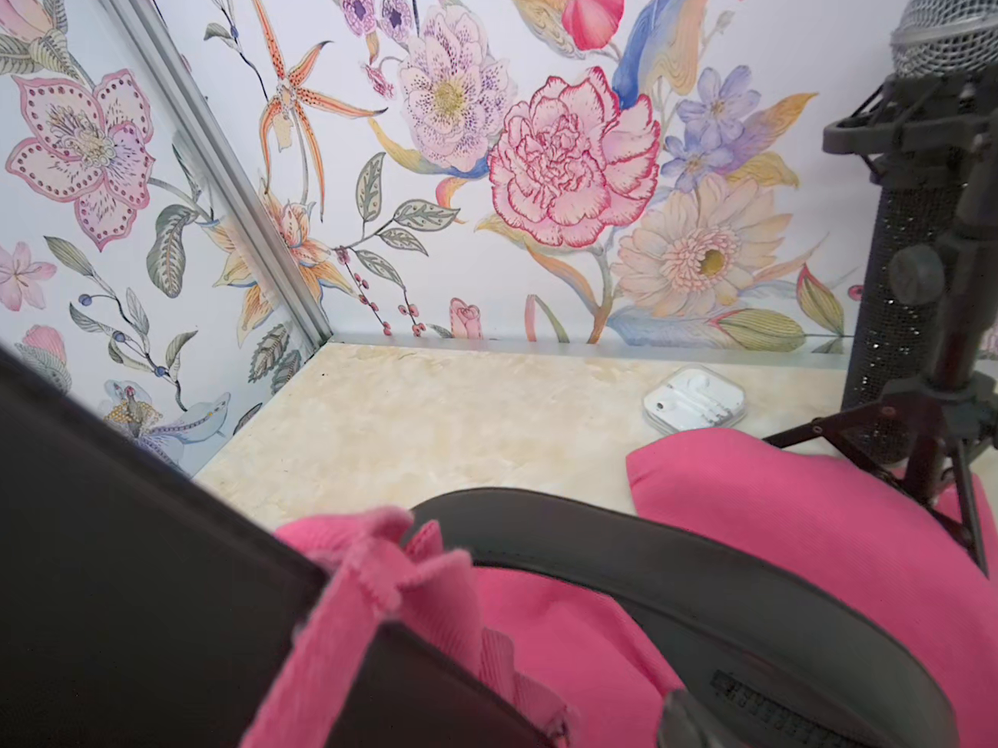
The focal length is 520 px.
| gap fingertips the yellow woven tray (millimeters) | not in frame |
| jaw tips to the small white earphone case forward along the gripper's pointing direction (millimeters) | 294 |
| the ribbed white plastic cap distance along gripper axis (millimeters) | not visible |
